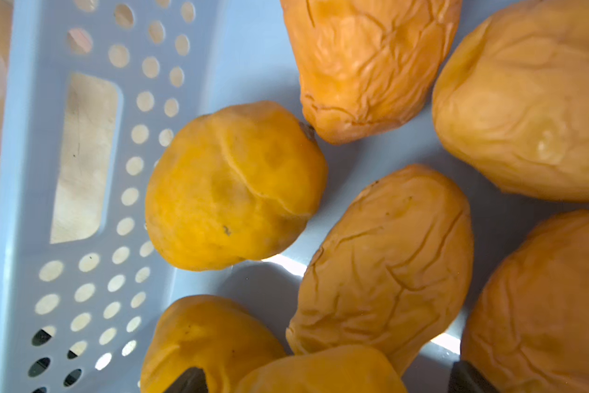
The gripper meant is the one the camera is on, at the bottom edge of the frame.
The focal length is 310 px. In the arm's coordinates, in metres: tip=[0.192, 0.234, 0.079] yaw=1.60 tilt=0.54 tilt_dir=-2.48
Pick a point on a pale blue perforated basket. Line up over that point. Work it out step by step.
Pale blue perforated basket: pixel (37, 177)
Going straight down, the gripper lands at: (330, 384)
Gap right in the image ≈ -0.113 m
Gap up in the image ≈ 0.058 m
Image right, in the arm's axes = (cos(yaw), sin(yaw)) = (cos(1.60), sin(1.60)) = (-0.029, 1.000)
Image up, in the arm's axes = (-sin(yaw), cos(yaw)) = (-1.000, -0.029)
Move = gap right × image right + gap up × image up = -0.113 × (-0.029, 1.000) + 0.058 × (-1.000, -0.029) = (-0.055, -0.115) m
Goal = tip + move = (0.192, 0.234) + (-0.055, -0.115) = (0.137, 0.119) m
Distance to move = √((-0.055)² + (-0.115)²) = 0.127 m
Lined up already (within 0.02 m)? 0.127 ≥ 0.02, so no
